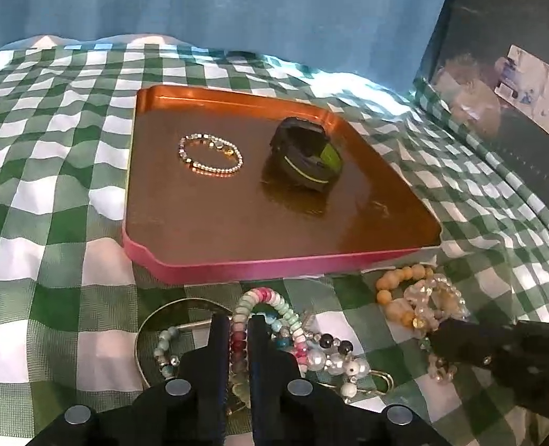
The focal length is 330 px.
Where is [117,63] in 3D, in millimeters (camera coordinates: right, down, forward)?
(-226, -243, 401)

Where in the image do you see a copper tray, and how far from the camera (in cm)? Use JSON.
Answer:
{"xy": [288, 269], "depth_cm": 19.2}

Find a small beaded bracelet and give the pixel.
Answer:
(211,156)

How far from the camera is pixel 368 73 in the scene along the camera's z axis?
584 millimetres

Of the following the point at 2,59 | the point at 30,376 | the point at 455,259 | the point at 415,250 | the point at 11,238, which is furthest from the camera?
the point at 2,59

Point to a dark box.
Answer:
(525,119)

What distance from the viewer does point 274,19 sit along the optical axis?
0.466 meters

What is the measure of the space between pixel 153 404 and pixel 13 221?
0.167 meters

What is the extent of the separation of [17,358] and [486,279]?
0.339 m

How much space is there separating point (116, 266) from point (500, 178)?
0.596 metres

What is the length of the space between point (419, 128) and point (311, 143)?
0.384 meters

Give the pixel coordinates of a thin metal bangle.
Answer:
[151, 330]

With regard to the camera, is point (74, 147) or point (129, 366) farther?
point (74, 147)

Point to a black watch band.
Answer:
[306,153]

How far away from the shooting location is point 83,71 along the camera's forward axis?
14.05 inches

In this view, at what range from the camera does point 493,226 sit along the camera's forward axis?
343 mm

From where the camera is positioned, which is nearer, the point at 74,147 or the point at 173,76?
the point at 74,147

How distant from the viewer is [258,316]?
0.382 feet

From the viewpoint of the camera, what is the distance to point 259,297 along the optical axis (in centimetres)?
13.6

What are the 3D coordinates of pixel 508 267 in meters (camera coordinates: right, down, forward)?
(0.236, 0.040, 0.261)

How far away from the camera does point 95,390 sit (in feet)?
0.370

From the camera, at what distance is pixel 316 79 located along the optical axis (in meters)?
0.566
